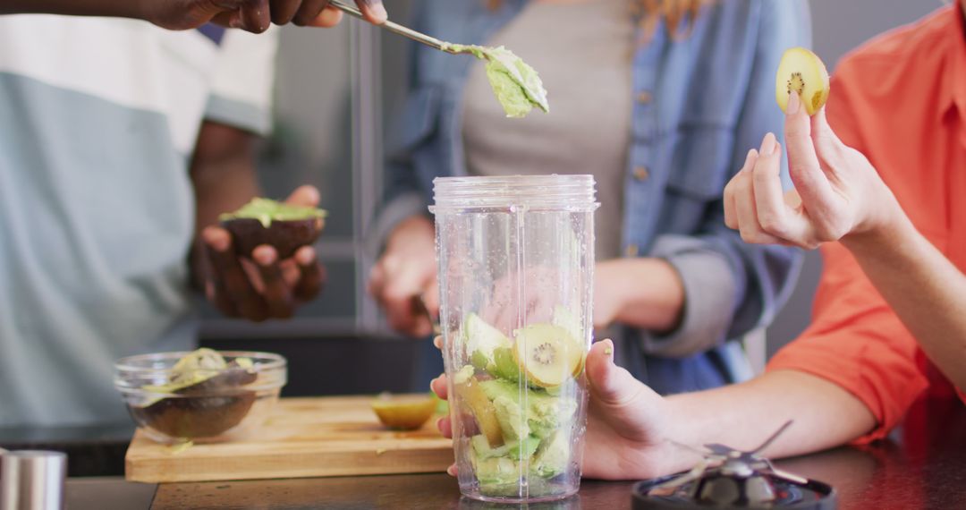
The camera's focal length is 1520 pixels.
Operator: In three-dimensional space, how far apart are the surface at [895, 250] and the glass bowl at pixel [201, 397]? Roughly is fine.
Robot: 0.50 m
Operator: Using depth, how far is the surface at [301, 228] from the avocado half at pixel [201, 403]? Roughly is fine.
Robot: 0.23 m
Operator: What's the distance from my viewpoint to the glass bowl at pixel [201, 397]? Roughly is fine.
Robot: 1.09 m
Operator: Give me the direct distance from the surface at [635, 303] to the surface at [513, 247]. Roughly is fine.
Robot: 0.43 m
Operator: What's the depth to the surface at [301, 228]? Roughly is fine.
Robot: 1.28 m
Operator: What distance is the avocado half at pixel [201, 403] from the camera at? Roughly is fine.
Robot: 1.09 m
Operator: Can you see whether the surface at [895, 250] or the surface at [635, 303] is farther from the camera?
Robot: The surface at [635, 303]
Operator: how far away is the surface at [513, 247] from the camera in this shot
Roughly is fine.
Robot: 0.96 m
